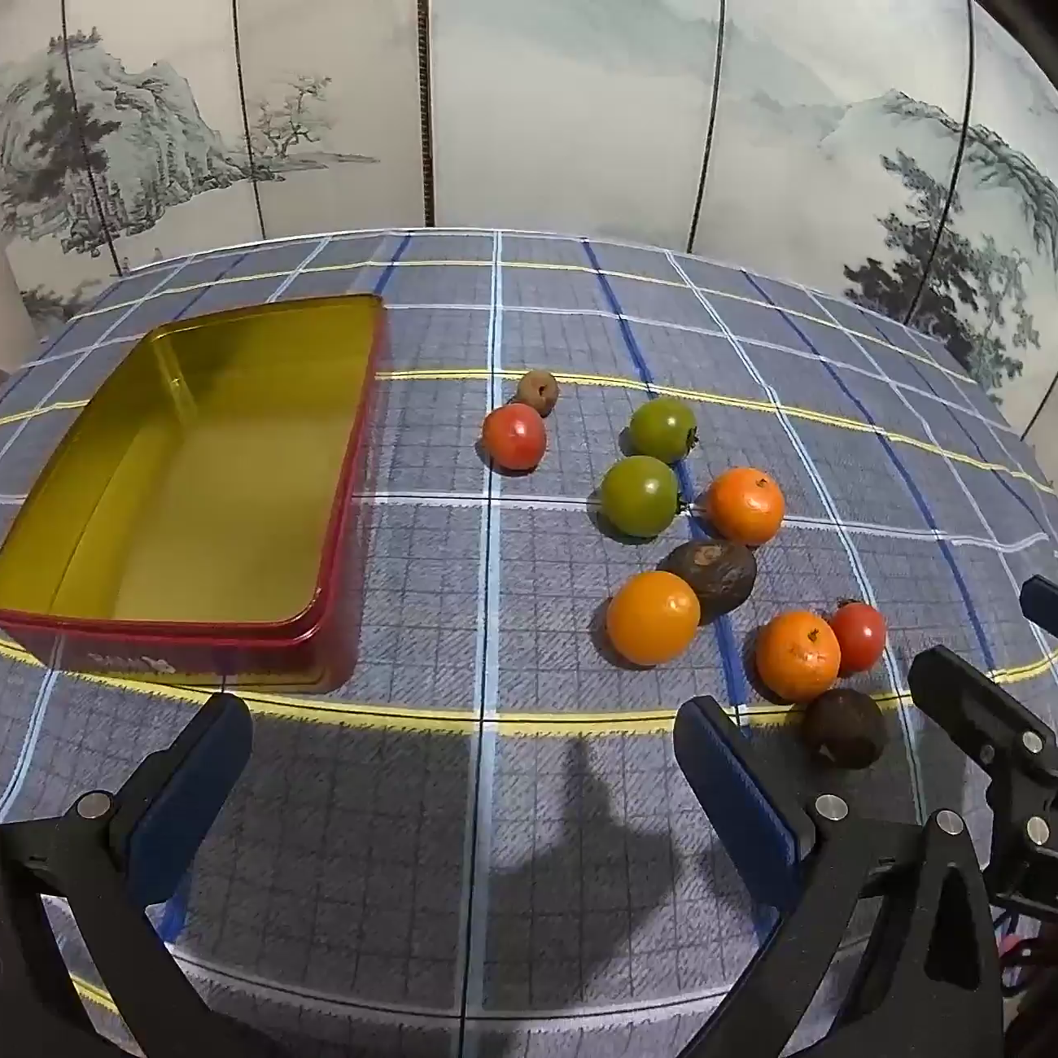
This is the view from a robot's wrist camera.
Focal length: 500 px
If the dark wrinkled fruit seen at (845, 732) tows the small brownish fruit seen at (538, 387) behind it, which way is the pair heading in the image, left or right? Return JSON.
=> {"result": "right"}
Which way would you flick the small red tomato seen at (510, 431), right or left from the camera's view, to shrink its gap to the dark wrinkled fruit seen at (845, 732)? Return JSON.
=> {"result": "right"}
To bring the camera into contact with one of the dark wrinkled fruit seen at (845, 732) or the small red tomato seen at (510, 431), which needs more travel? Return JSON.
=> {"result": "the small red tomato"}
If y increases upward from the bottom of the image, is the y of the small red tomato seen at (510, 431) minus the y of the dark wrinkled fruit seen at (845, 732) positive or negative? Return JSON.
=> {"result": "positive"}
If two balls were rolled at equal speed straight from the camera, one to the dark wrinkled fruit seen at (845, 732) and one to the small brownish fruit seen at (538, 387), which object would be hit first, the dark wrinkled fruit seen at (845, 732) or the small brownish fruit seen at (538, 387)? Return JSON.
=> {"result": "the dark wrinkled fruit"}
